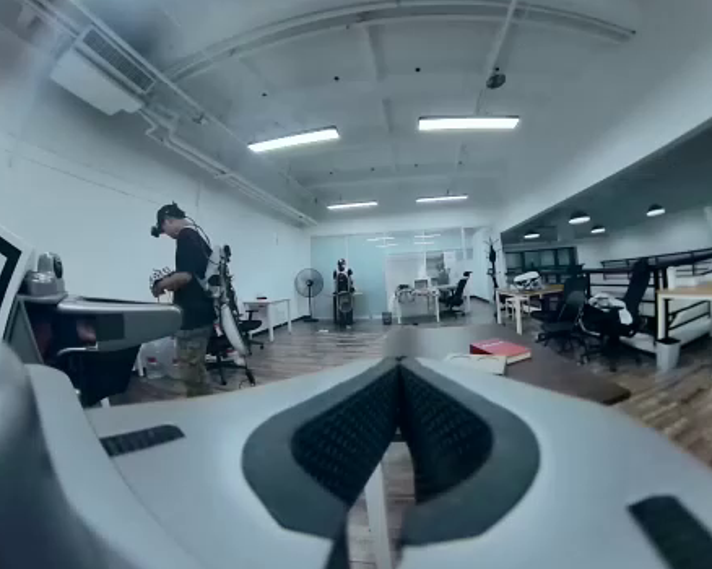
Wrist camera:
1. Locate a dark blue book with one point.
not in view
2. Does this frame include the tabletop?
yes
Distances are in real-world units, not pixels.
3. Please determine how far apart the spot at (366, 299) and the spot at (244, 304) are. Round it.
283 centimetres
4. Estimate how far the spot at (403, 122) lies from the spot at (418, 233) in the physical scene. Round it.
277 centimetres
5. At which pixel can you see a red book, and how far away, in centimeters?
(501, 351), 92 centimetres
